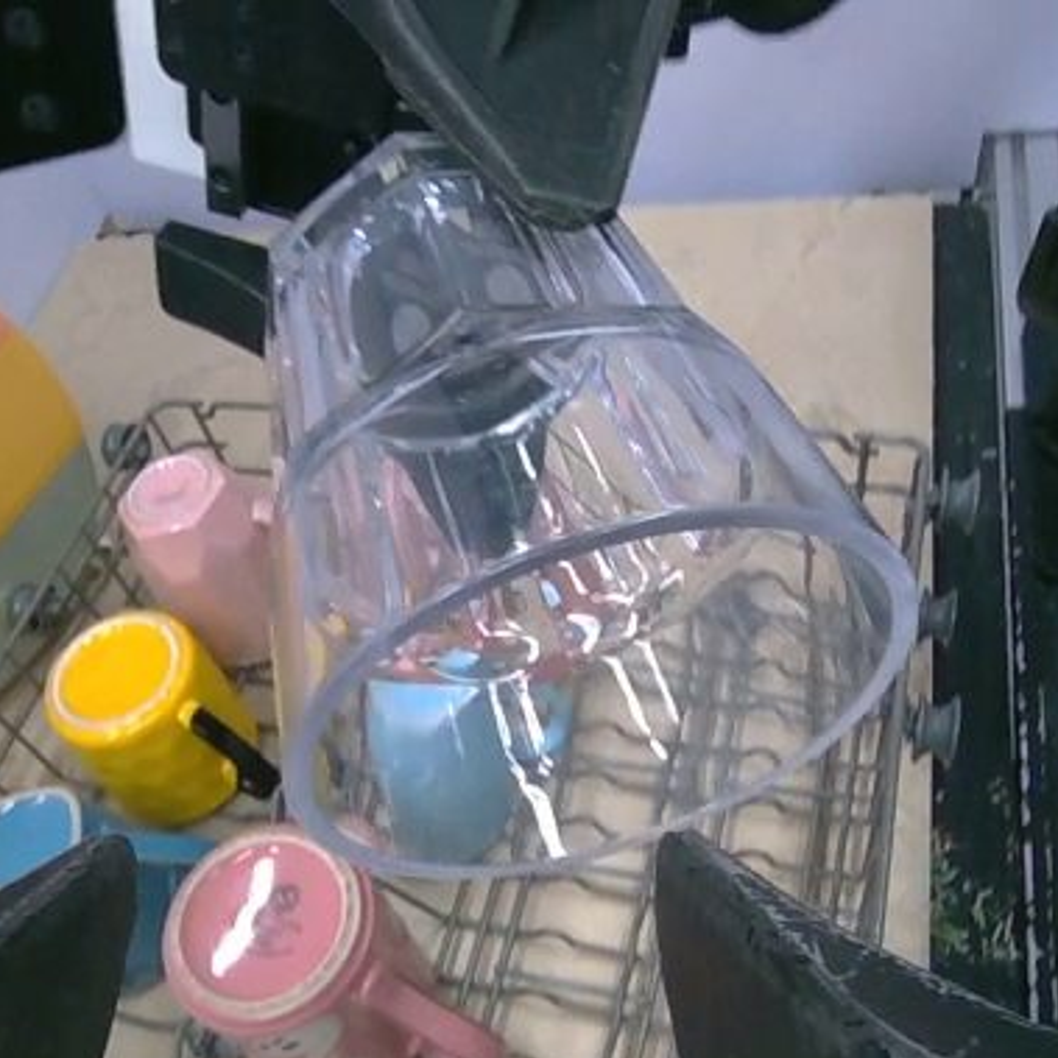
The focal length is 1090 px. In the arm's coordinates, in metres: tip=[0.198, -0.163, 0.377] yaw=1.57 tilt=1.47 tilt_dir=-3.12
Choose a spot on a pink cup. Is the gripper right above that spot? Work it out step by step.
Pink cup: at (291, 956)
Spot straight below the gripper: (392, 861)
Offset right in the image ~ -0.108 m
Offset up in the image ~ 0.089 m (measured parallel to the ground, though from here the point appears below the landing spot)
Image right, in the arm's axes = (cos(yaw), sin(yaw)) = (cos(1.57), sin(1.57)) = (0.001, 1.000)
Image up, in the arm's axes = (-sin(yaw), cos(yaw)) = (-1.000, 0.001)
Move = offset right * image right + offset up * image up = -0.108 * (0.001, 1.000) + 0.089 * (-1.000, 0.001) = (-0.089, -0.108) m
Target = tip + move = (0.198, -0.163) + (-0.089, -0.108) = (0.109, -0.271) m
Distance to move = sqrt((-0.089)**2 + (-0.108)**2) = 0.140 m
Lined up (within 0.02 m)? 0.140 >= 0.02, so no
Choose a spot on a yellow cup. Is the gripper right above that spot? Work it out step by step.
Yellow cup: at (143, 704)
Spot straight below the gripper: (392, 861)
Offset right in the image ~ -0.205 m
Offset up in the image ~ 0.236 m
Image right, in the arm's axes = (cos(yaw), sin(yaw)) = (cos(1.57), sin(1.57)) = (0.001, 1.000)
Image up, in the arm's axes = (-sin(yaw), cos(yaw)) = (-1.000, 0.001)
Move = offset right * image right + offset up * image up = -0.205 * (0.001, 1.000) + 0.236 * (-1.000, 0.001) = (-0.236, -0.205) m
Target = tip + move = (0.198, -0.163) + (-0.236, -0.205) = (-0.038, -0.368) m
Distance to move = sqrt((-0.236)**2 + (-0.205)**2) = 0.313 m
Lined up (within 0.02 m)? 0.313 >= 0.02, so no
